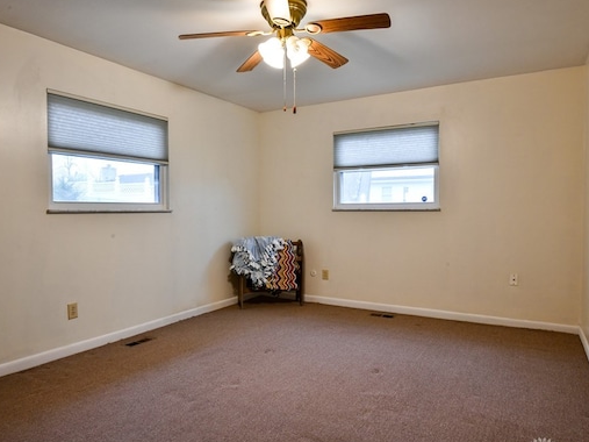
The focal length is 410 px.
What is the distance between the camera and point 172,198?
3820mm

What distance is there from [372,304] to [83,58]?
3.49m

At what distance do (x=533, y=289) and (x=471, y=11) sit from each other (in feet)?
8.04

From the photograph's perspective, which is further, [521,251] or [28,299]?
[521,251]

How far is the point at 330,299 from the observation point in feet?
15.2

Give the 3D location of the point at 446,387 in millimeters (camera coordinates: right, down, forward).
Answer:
(914, 1005, 2480)

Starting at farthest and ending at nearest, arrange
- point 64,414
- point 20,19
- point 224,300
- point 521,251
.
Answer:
point 224,300
point 521,251
point 20,19
point 64,414

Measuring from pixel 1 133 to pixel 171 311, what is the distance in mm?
2027

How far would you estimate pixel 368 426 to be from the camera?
2.03 metres

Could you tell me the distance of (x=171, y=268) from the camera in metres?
3.82

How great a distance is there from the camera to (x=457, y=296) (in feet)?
13.0

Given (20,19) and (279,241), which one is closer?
(20,19)

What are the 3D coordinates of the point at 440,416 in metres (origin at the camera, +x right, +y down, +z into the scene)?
(0.76, 1.01, 2.13)

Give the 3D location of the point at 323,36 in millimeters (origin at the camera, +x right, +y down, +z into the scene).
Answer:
(196, -1260, 2793)

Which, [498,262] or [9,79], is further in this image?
[498,262]

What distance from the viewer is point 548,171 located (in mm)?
3577

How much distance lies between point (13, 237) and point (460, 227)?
368 cm

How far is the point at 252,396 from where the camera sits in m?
2.34

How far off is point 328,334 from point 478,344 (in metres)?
1.18

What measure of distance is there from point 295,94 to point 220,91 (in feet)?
2.53

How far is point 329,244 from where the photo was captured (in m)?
4.64

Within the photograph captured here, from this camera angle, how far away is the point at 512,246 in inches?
147

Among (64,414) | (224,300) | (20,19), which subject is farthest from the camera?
(224,300)
